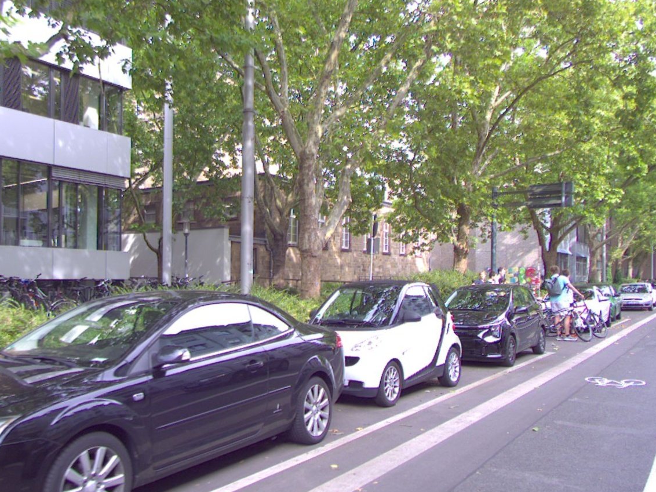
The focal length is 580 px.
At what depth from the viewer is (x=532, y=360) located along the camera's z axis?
1161cm

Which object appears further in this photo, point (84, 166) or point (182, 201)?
point (182, 201)

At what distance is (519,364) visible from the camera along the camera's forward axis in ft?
36.3

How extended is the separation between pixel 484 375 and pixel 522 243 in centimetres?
4908

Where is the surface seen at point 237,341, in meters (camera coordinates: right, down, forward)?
(-0.72, 0.73, 4.48)

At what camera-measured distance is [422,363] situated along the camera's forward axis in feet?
26.1

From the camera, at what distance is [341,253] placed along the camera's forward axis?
146 feet

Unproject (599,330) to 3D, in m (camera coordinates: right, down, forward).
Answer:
(8.00, 2.46, 18.61)

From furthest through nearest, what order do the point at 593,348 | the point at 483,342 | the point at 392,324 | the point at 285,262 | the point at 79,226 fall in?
the point at 285,262, the point at 79,226, the point at 593,348, the point at 483,342, the point at 392,324

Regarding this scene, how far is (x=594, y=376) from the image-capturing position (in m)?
9.66

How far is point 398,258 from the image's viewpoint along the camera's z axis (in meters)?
53.3

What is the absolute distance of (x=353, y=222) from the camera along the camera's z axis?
133ft

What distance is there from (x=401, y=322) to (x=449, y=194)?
1703 centimetres

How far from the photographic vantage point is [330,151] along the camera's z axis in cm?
1647

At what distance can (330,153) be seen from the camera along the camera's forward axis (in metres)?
16.6

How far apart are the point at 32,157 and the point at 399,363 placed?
17939 millimetres

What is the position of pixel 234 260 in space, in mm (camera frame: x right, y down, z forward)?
(-5572, 833, 33852)

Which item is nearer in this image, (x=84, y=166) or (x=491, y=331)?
(x=491, y=331)

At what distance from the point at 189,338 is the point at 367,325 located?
252 centimetres

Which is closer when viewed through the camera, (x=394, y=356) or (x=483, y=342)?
(x=394, y=356)

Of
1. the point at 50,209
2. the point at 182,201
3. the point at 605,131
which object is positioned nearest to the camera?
the point at 50,209

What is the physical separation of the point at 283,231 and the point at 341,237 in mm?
16603

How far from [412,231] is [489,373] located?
3250 centimetres
